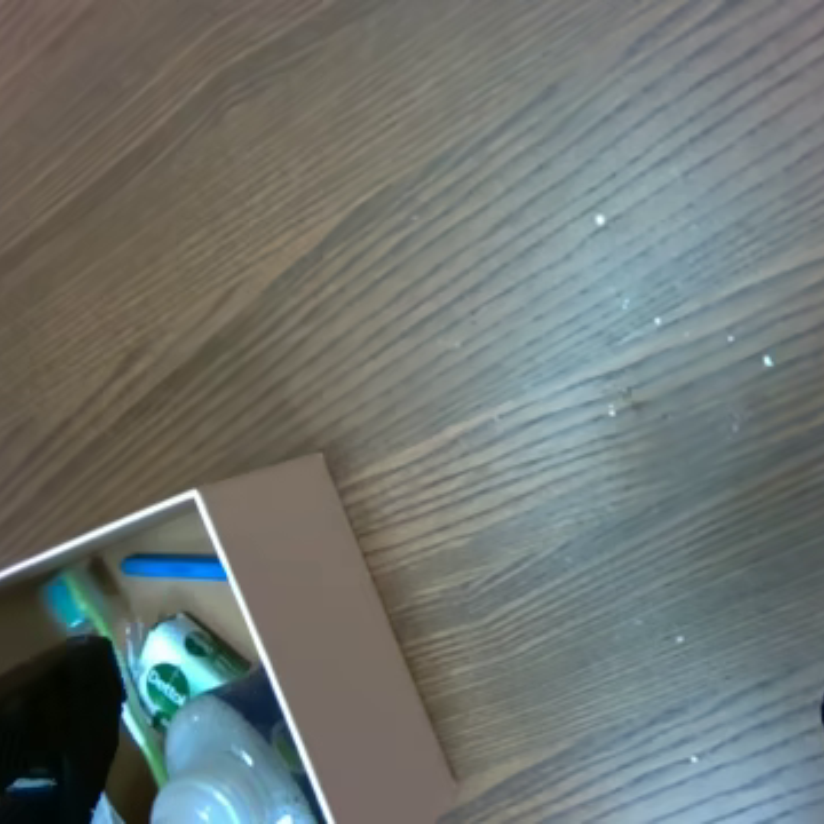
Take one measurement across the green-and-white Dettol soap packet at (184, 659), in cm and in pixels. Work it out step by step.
True size ≈ 4.9 cm
Edges: (139, 690), (215, 639)
Size in pixels = √((215 − 139)² + (690 − 639)²) = 92 px
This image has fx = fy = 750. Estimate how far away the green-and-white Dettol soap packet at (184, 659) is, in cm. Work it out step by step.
Depth = focal length × true size / size in pixels = 750 × 4.9 / 92 = 39.9 cm
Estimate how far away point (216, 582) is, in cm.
41.3
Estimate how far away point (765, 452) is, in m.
0.33
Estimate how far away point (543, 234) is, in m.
0.35
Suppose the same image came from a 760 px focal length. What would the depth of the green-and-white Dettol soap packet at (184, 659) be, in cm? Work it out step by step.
Depth = focal length × true size / size in pixels = 760 × 4.9 / 92 = 40.5 cm
